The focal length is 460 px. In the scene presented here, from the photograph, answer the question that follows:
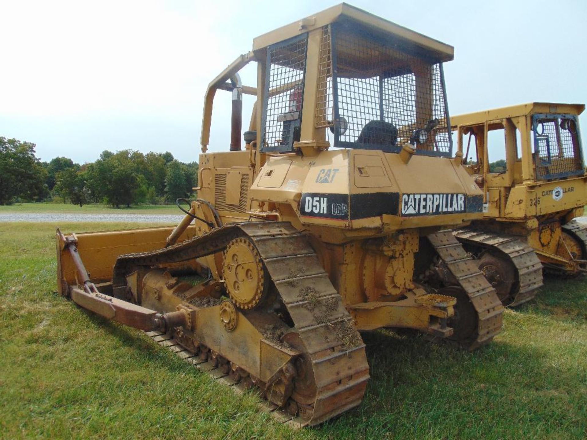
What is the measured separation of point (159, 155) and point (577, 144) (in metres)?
57.4

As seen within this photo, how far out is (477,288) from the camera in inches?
186

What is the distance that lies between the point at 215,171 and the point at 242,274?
2278mm

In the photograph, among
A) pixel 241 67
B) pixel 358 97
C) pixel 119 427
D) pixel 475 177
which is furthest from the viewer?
pixel 475 177

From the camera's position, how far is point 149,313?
4.30m

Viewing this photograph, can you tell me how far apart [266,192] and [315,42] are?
130 centimetres

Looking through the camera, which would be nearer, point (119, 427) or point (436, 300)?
point (119, 427)

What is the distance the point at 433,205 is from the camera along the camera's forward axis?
12.5 feet

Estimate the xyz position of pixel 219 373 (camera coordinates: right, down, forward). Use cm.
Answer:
(-65, 135, 404)

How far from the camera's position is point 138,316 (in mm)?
4328

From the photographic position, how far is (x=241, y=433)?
309cm

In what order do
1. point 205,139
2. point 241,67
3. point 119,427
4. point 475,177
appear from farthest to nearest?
1. point 475,177
2. point 205,139
3. point 241,67
4. point 119,427

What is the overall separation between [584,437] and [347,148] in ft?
8.85

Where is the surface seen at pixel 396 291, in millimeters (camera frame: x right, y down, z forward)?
(963, 674, 4289)

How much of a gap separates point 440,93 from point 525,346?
9.36ft

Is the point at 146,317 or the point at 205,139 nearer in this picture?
the point at 146,317

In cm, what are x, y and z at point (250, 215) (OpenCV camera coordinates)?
(-41, -4, 433)

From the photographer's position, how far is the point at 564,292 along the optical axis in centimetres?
759

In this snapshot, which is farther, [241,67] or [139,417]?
[241,67]

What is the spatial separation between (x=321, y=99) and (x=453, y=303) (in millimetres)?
2086

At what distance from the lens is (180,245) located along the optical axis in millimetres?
4645

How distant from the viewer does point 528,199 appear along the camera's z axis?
6.98m

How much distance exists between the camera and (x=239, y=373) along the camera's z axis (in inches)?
153
